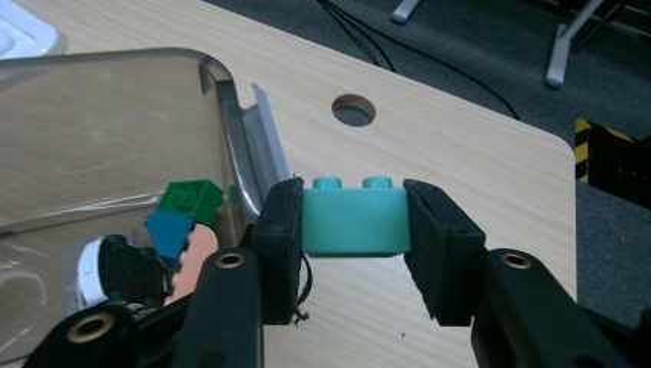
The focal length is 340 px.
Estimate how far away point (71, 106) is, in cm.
20.4
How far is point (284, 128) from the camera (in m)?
0.34
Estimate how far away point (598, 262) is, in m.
1.03
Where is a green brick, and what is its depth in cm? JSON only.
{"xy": [191, 200], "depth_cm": 25.5}
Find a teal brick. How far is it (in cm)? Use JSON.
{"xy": [353, 216], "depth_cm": 9.5}
